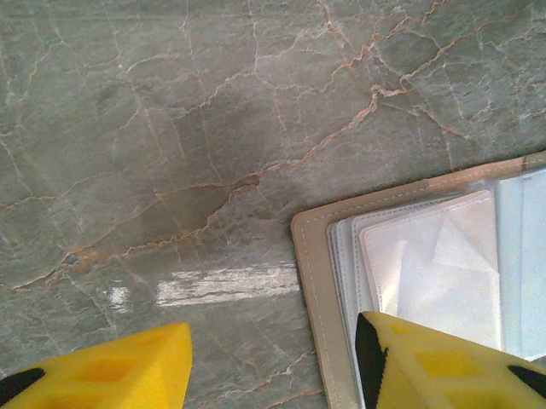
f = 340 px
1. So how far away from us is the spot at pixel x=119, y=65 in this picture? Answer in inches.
4.3 inches
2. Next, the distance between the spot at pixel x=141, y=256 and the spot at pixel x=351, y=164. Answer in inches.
3.5 inches
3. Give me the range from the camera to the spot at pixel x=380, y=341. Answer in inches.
2.9 inches
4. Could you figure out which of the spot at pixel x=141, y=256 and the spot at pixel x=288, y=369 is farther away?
the spot at pixel x=288, y=369
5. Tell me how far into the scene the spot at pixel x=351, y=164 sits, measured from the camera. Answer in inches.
5.2 inches
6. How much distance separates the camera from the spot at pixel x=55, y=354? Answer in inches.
5.1 inches
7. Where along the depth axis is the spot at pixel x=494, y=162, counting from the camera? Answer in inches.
5.5 inches
